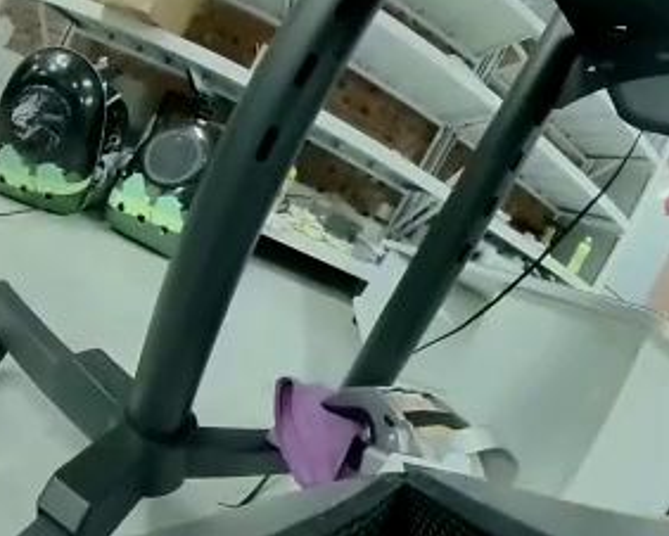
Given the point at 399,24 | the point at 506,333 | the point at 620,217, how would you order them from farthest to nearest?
the point at 620,217
the point at 399,24
the point at 506,333

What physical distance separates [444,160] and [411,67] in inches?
26.50

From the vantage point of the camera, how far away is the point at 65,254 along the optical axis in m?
0.750

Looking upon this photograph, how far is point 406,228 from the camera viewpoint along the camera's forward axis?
2027mm

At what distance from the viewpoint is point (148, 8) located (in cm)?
95.8

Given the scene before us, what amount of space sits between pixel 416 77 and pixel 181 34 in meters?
0.979

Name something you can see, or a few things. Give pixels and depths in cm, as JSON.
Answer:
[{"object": "cloth", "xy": [319, 425], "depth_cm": 29.8}]

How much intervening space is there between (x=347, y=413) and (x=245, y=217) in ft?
0.651

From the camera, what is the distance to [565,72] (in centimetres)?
28.4

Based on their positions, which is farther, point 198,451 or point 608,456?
point 608,456

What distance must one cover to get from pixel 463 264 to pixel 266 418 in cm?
42.7

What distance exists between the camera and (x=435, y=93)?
5.079 ft

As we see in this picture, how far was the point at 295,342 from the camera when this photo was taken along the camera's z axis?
904mm

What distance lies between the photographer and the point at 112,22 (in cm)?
103.2

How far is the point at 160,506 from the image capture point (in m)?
0.329

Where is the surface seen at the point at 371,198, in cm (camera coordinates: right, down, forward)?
(20.2, -39.8, 200.8)

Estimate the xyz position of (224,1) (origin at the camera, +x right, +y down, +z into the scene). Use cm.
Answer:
(-59.5, -135.9, 162.2)

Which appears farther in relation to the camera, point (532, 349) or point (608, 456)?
point (532, 349)
